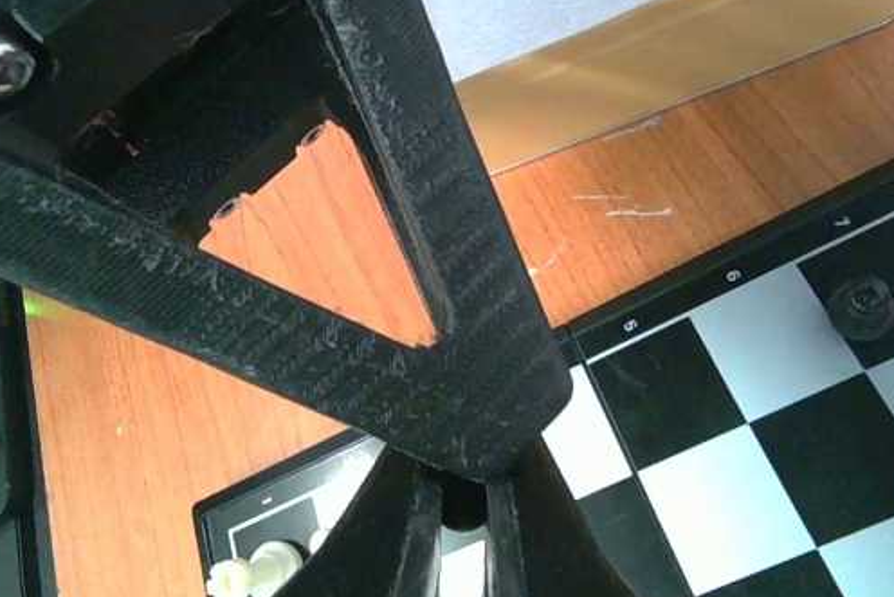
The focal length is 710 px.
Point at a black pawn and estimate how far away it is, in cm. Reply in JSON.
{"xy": [860, 309], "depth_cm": 17.5}
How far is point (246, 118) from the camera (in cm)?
11.1
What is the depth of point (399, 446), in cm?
7.1
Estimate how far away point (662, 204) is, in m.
0.227
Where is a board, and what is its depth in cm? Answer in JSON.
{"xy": [783, 480], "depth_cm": 17.5}
